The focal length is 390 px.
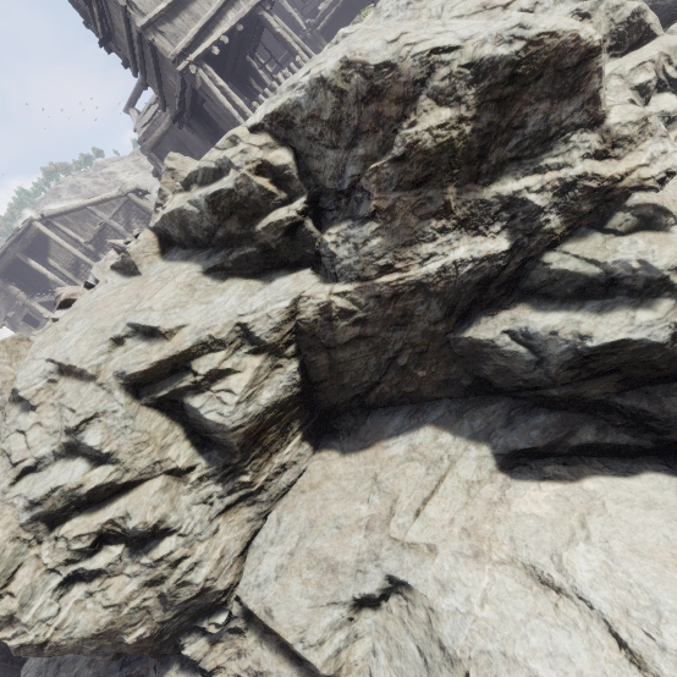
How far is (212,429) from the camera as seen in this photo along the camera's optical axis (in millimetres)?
4927

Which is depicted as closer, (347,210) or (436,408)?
(347,210)

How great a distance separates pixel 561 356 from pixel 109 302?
19.5ft

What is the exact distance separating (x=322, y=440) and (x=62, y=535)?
3.42 meters

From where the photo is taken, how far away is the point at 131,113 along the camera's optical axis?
77.4 feet

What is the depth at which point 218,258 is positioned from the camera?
18.1 ft

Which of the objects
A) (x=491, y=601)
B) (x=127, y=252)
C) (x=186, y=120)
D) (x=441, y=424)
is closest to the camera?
(x=491, y=601)

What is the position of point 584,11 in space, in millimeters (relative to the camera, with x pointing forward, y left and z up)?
(4723, -3043, 4033)

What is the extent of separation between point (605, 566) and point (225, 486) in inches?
169

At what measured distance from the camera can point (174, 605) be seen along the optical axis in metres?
4.96

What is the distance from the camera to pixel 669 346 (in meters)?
3.65

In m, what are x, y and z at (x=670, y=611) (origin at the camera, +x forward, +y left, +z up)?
(3.04, -2.64, -2.17)

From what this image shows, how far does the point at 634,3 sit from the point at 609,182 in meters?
3.37

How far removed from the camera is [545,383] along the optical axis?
15.0 ft

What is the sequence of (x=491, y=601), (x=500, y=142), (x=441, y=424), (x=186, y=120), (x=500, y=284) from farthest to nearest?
(x=186, y=120), (x=441, y=424), (x=500, y=284), (x=500, y=142), (x=491, y=601)

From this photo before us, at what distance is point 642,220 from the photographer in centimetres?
388

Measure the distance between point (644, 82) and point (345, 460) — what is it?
6.28 meters

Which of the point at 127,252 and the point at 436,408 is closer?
the point at 436,408

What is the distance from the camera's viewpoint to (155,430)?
5.02 meters

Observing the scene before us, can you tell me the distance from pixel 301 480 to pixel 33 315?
29544mm

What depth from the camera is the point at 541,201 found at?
160 inches

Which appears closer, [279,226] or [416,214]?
[416,214]

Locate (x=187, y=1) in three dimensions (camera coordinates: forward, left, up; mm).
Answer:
(11036, 4204, 9418)
